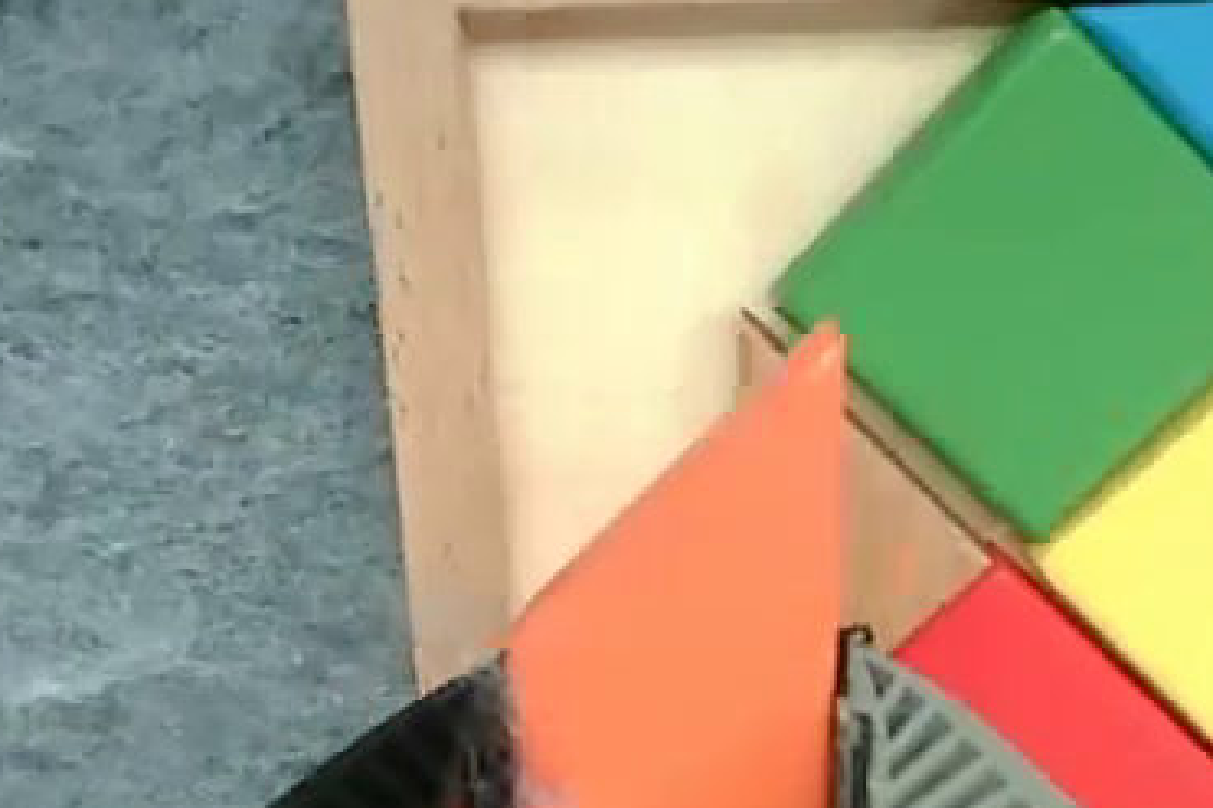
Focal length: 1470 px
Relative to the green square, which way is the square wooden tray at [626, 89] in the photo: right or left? Left.
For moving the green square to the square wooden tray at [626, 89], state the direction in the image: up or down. Up.
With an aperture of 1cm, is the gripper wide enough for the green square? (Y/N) N.
